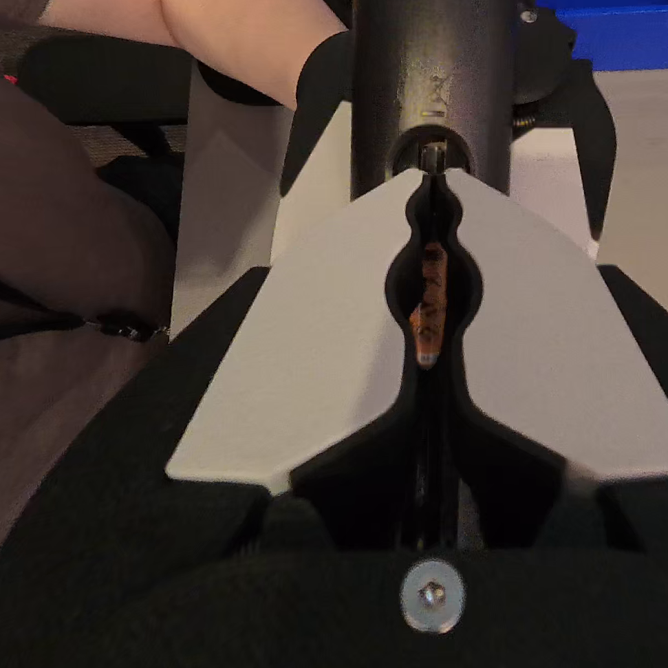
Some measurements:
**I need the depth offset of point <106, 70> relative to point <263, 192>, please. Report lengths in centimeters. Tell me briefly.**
15.2 cm behind.

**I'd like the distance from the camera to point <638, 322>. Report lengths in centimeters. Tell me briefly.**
The camera is 7.9 cm from point <638, 322>.

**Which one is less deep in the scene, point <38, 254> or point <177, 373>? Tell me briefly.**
It's point <177, 373>.

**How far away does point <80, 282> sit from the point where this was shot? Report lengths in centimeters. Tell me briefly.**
Point <80, 282> sits about 41.8 cm away.

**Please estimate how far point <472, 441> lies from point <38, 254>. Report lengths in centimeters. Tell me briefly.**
About 37.2 cm.

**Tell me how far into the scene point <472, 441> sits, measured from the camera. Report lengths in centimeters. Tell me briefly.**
7.4 cm, roughly.

